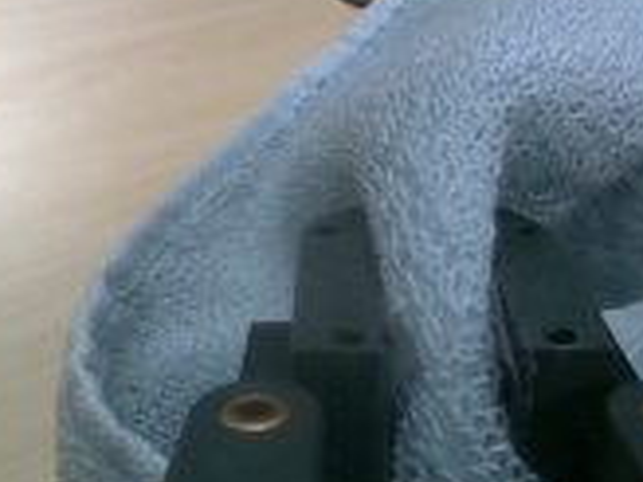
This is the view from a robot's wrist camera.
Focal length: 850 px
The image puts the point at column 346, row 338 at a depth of 8 cm.
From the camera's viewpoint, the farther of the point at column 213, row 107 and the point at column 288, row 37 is the point at column 288, row 37.
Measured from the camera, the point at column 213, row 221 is 14 cm away.
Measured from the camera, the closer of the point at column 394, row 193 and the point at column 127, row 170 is the point at column 394, row 193.
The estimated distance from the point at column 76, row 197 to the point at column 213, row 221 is 20 cm.
